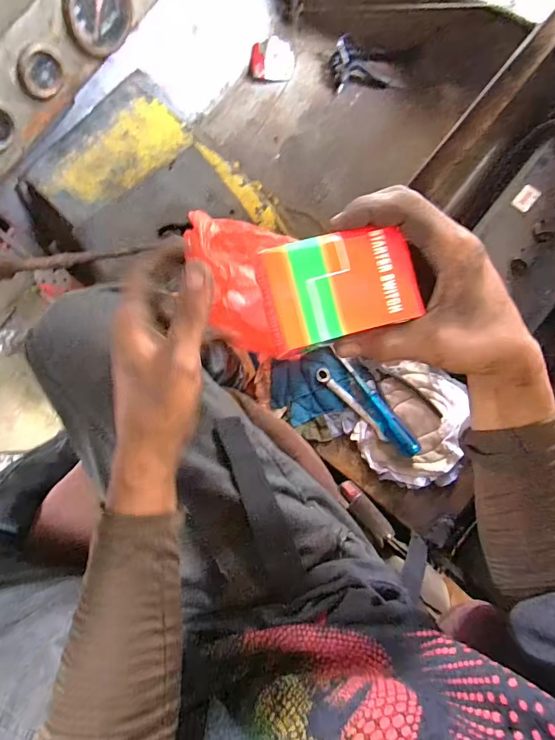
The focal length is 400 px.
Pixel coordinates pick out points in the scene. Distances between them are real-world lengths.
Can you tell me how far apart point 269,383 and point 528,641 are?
16.31 inches

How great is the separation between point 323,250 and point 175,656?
30.3 cm

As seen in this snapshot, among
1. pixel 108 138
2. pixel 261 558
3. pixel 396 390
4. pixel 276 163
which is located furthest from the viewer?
pixel 276 163

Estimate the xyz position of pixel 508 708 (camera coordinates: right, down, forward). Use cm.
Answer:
(13.1, 19.2, 22.8)

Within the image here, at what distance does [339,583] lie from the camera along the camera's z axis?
0.374 m

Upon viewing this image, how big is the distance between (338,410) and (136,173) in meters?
0.642

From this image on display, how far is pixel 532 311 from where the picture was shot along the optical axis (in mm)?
650

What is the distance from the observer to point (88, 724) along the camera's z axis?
0.823 feet

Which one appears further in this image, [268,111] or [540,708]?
[268,111]

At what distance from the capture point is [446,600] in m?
0.534

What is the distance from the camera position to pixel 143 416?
0.260 meters

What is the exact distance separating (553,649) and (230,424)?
28.6 cm

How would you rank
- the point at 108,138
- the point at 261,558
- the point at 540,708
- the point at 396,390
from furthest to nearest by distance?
1. the point at 108,138
2. the point at 396,390
3. the point at 261,558
4. the point at 540,708

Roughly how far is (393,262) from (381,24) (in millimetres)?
942

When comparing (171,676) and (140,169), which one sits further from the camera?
(140,169)

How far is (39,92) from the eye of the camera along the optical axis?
496mm

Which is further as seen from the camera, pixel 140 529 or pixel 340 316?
pixel 140 529

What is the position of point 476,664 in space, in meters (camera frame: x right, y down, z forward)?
(0.129, 0.189, 0.260)

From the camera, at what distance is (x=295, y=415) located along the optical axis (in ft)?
1.968

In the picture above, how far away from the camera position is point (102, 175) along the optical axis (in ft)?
2.710

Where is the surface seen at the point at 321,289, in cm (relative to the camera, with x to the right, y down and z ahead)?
(2.7, -4.9, 24.7)

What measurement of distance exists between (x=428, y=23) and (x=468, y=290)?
945 millimetres

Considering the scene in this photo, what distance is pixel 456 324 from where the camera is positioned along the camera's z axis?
9.80 inches
